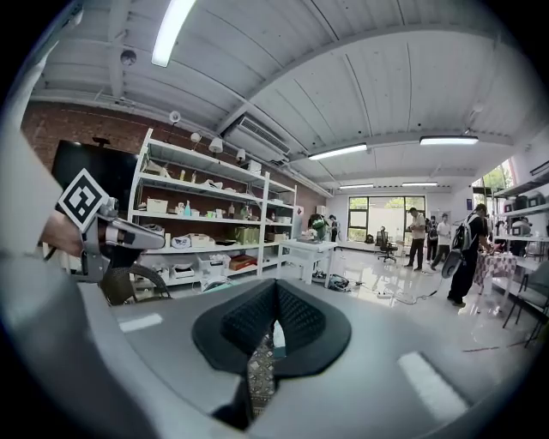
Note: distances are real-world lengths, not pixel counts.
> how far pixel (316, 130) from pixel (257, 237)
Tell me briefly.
Estimated: 2.40 m.
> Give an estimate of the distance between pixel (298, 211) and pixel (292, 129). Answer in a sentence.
My estimate is 1.97 m.
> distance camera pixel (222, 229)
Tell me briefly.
Looks like 2.44 m.
